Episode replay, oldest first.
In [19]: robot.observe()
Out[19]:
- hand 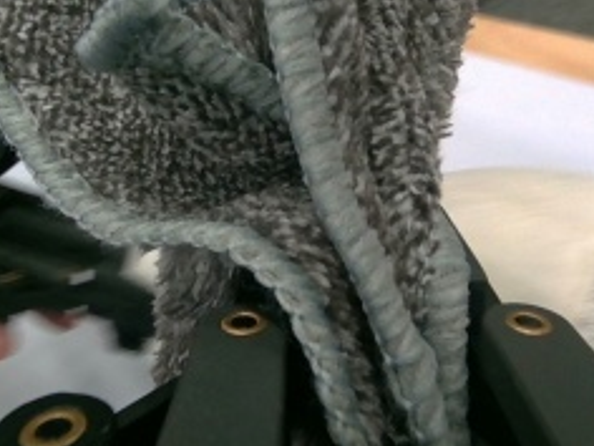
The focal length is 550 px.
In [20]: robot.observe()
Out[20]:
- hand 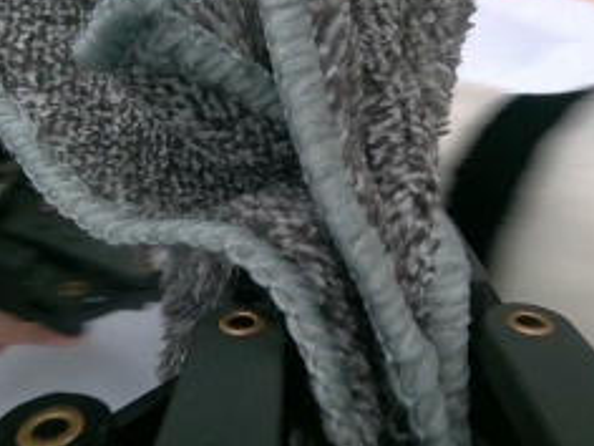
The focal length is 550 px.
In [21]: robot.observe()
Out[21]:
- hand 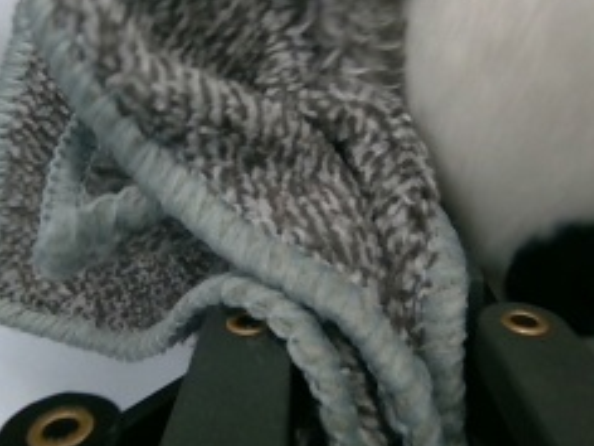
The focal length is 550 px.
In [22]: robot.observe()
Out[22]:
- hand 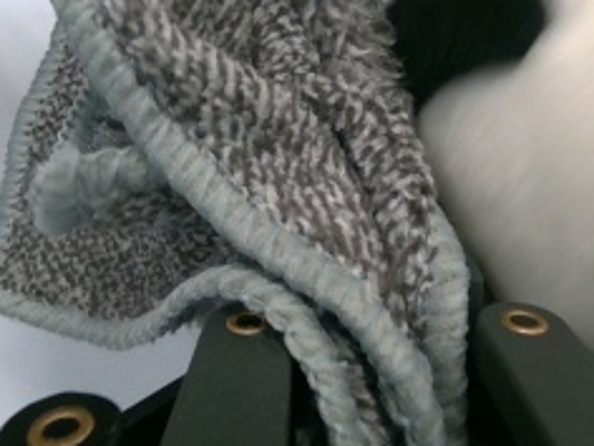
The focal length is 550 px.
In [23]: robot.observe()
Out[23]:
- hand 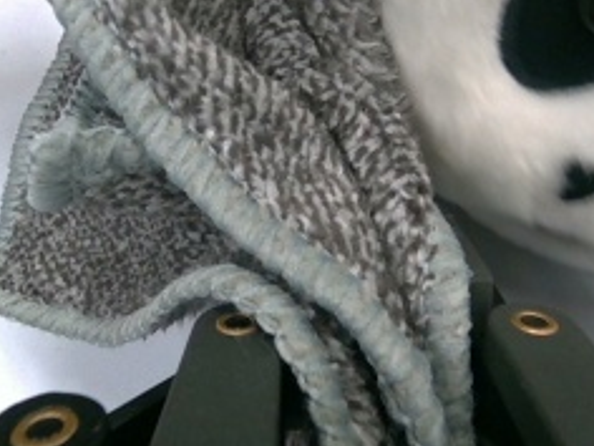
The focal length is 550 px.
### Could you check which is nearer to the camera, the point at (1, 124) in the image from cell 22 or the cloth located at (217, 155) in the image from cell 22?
That would be the cloth located at (217, 155) in the image from cell 22.

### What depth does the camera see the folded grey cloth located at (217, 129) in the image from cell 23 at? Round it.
8 cm from the camera.

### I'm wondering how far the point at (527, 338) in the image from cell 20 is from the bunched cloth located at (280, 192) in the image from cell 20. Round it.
Roughly 4 cm.

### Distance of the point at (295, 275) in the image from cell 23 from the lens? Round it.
About 7 cm.

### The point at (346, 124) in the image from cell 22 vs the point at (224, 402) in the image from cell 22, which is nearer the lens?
I'd say the point at (224, 402) in the image from cell 22.

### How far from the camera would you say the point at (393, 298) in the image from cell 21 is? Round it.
Maybe 8 cm.

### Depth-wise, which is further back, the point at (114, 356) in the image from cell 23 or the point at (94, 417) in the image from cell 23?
I'd go with the point at (114, 356) in the image from cell 23.

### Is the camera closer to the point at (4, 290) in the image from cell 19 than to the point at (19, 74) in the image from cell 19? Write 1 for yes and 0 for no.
0

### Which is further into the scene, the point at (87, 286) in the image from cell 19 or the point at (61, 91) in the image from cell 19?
My answer is the point at (87, 286) in the image from cell 19.

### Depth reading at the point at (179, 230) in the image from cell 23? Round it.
Around 9 cm.

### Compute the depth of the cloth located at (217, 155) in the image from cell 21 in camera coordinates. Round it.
8 cm, roughly.

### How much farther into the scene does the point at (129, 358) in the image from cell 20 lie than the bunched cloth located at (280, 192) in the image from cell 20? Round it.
19 cm.

